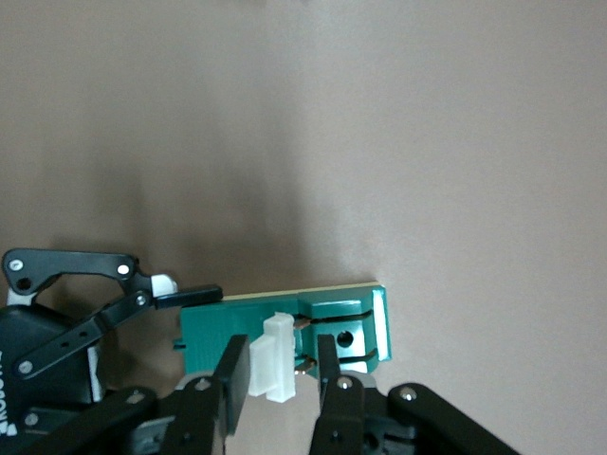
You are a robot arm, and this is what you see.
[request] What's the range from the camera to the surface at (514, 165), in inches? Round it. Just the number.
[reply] 9
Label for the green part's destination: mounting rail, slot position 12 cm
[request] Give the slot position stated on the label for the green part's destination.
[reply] The stated slot position is 12 cm.
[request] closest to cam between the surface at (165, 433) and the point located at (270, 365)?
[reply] surface at (165, 433)
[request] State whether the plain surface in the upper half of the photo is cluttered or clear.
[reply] The surface in the upper half is clear, with only shadows on it.
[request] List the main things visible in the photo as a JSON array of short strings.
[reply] ["black robot gripper", "green part", "white plastic piece", "plain greyish-beige surface"]
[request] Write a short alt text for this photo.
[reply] Black gripper beside a green and white part
